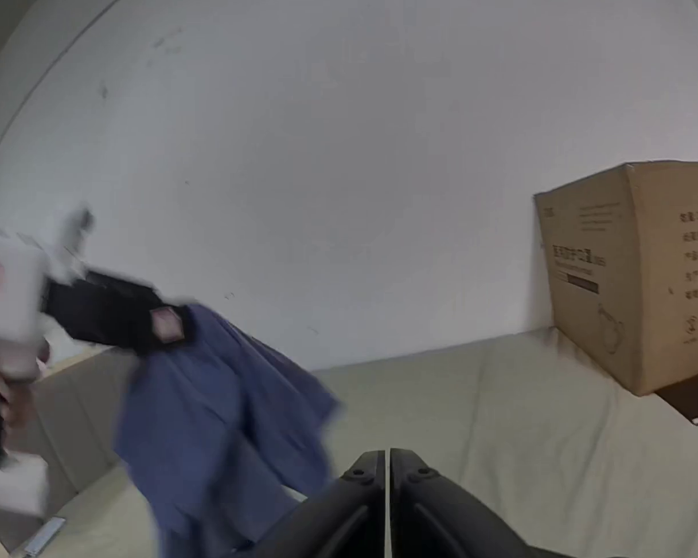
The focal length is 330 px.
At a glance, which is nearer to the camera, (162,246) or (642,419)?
(642,419)

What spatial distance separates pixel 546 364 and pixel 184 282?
1.466 m

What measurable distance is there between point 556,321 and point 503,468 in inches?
30.65

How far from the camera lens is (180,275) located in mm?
1393

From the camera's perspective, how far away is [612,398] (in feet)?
1.658

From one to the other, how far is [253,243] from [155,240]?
565 millimetres

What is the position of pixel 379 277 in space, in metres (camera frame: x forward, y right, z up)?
(1.186, 0.112, 0.006)

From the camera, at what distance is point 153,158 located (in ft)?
4.475

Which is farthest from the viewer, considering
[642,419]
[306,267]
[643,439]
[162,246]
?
[162,246]

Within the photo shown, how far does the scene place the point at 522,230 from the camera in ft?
3.434

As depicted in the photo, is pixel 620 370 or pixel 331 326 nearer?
pixel 620 370

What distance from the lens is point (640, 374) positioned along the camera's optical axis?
476mm

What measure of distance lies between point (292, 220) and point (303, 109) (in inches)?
17.59

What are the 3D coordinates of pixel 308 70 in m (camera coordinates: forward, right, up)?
(1.148, -0.181, 0.842)

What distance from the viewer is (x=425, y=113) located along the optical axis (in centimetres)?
107.2

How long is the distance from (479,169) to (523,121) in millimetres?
264

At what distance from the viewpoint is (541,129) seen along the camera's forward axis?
0.978 metres

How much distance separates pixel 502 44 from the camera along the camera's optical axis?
959 mm

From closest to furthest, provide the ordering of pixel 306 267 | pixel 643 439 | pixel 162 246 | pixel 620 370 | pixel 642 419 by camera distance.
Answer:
pixel 643 439 < pixel 642 419 < pixel 620 370 < pixel 306 267 < pixel 162 246

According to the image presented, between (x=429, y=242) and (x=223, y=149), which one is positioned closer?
(x=429, y=242)

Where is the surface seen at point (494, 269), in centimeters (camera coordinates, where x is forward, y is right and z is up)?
(108.7, 51.5, 4.3)

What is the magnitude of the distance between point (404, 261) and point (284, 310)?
511 mm

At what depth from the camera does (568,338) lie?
35.16 inches
